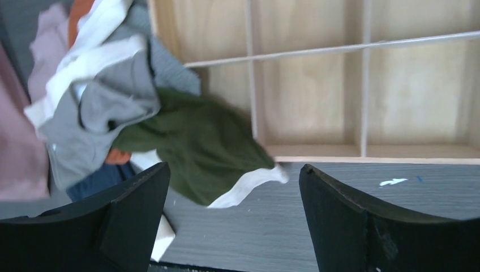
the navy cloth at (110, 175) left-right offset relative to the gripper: 20.2 cm to the left
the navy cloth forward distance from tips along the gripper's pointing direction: 12.7 cm
